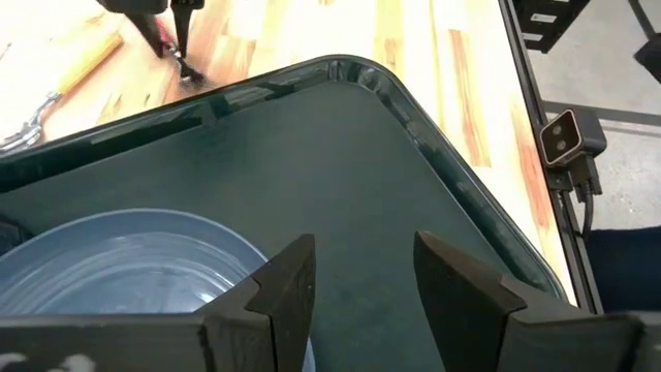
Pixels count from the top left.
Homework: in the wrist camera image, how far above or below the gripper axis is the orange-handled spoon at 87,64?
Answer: Up by 6.0 centimeters
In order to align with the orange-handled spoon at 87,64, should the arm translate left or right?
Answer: Left
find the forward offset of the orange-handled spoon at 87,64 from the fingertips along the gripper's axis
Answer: 27.7 centimeters
